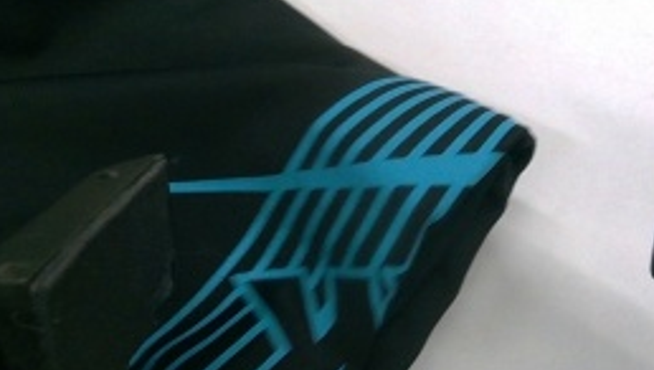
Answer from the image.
[request] Is the camera more than 20 cm away from point (51, 87)? Reply YES or NO.
[reply] NO
[request] How far is point (252, 1) beyond point (290, 257) as seen from the camera? Reply in plain English.
[reply] Roughly 3.4 cm farther from the camera.
[request] closer one? point (351, 39) / point (500, 318)
Reply in plain English.
[reply] Should be point (500, 318).
[request] Give the depth of point (477, 39) relative to the camera. Reply in plain English.
[reply] 15.2 cm.
[request] How far is point (520, 6) from me, looking through this camera? Reply in plain English.
[reply] The camera is 15.4 cm from point (520, 6).
[request] Find the distance between point (51, 87) and point (252, 1). Reply in plain English.
[reply] Somewhere around 5.3 cm.
[request] What's the 3D distance point (351, 39) to point (500, 318)? Reply in plain English.
[reply] I'd say 8.5 cm.
